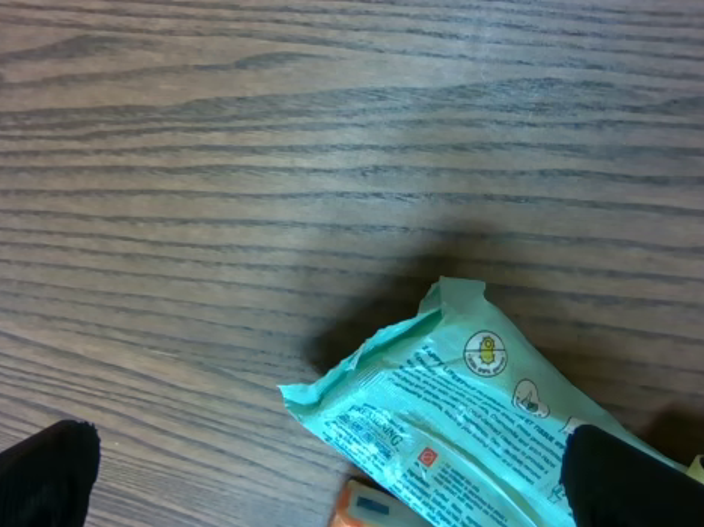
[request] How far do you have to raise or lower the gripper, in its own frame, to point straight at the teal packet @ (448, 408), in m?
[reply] It's 0.028 metres down.
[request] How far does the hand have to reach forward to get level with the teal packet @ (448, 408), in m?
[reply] Estimated 0.044 metres.
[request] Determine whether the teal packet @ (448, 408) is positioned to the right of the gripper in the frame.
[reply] yes
